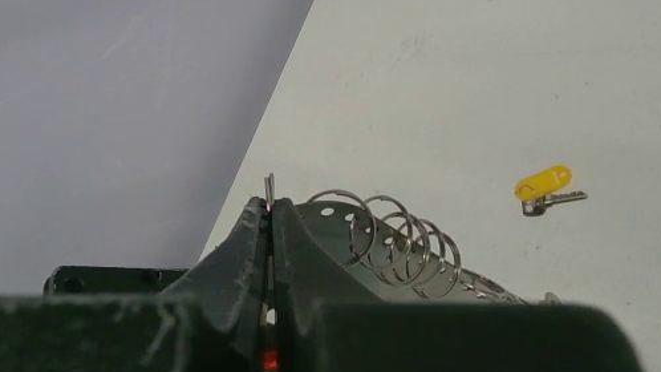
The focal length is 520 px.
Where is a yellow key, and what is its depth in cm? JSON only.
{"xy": [550, 180], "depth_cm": 44.7}
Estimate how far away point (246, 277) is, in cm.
8.9
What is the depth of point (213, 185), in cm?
87.3
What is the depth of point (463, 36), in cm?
59.7
